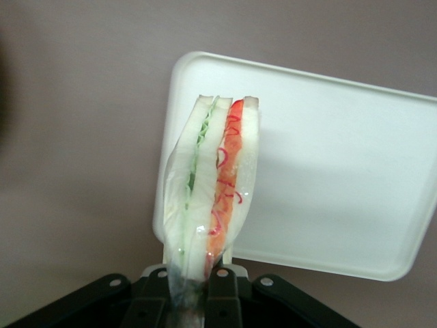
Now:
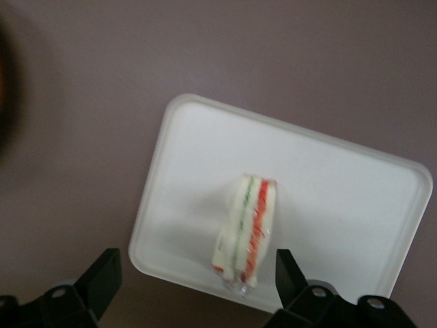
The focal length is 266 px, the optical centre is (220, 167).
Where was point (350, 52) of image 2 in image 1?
out of view
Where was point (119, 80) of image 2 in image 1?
[116, 44]
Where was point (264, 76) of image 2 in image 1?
[278, 21]
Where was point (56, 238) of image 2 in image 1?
[77, 222]
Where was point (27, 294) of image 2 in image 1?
[59, 277]
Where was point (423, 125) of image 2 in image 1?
out of view
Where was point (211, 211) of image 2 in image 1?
hidden
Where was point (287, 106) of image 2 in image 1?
[305, 52]
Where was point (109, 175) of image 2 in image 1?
[122, 150]
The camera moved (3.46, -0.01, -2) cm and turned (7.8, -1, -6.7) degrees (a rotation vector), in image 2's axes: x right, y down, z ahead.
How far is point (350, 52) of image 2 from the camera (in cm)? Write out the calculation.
In image 1: out of view, so can't triangulate
Depth ≈ 35.5 cm
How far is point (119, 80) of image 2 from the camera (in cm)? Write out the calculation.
In image 1: (116, 44)
Lens distortion: small
Corrected for the turn = (116, 44) rotated by (-7.8, 1, 6.7) degrees = (139, 76)
Shift in x = 139 - 119 = 20 px
Pixels from centre = 139 - 220 = -81 px
Depth = (focal length · move right - pixels from centre · move ahead) / shift = (266 · 3.46 - (-81) · (-2)) / 20 = (920.36 - 162) / 20 = 758.36 / 20 = 37.9 cm
